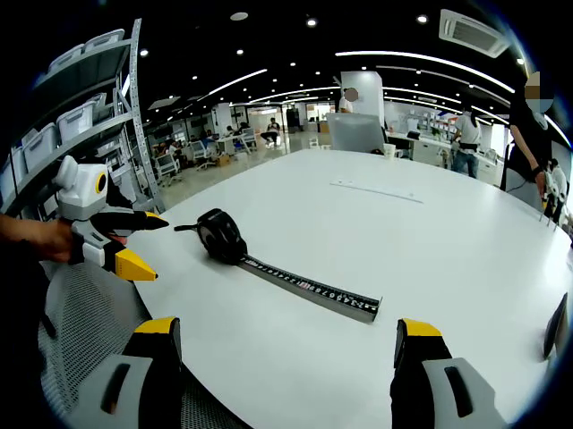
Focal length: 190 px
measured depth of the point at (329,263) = 0.292 m.
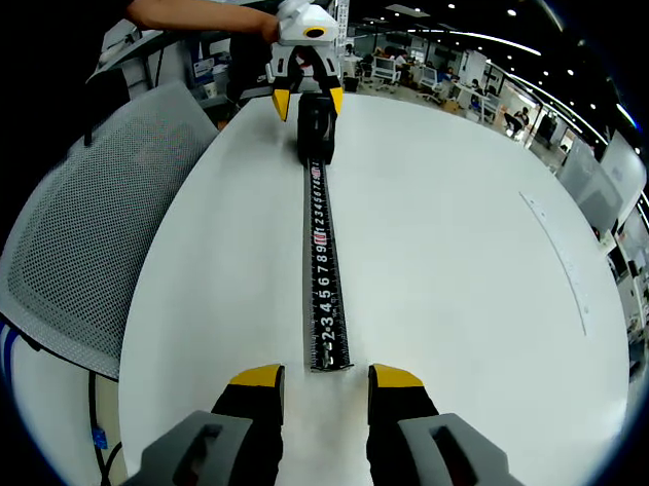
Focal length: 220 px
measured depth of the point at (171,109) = 0.244 m.
